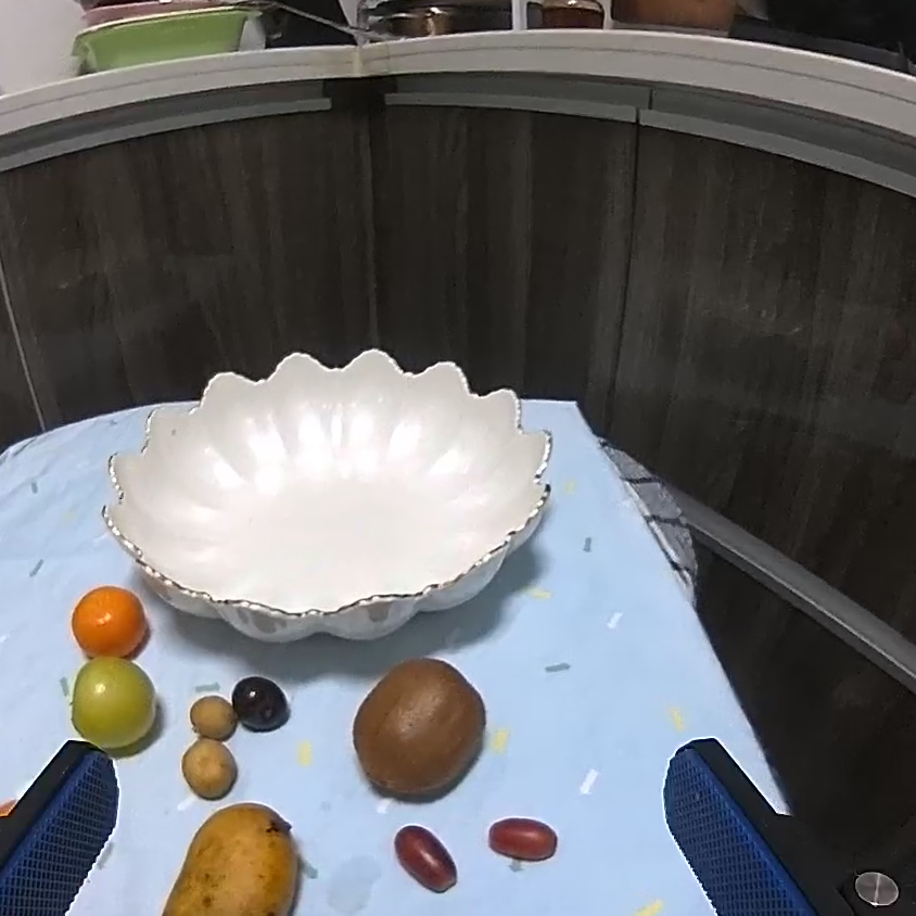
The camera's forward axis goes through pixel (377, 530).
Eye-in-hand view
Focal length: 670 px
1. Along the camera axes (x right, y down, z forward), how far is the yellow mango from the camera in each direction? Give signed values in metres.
-0.061, 0.131, 0.232
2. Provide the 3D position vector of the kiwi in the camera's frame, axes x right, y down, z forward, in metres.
0.013, 0.076, 0.278
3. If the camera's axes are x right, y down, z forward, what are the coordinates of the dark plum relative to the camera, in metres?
-0.063, 0.075, 0.322
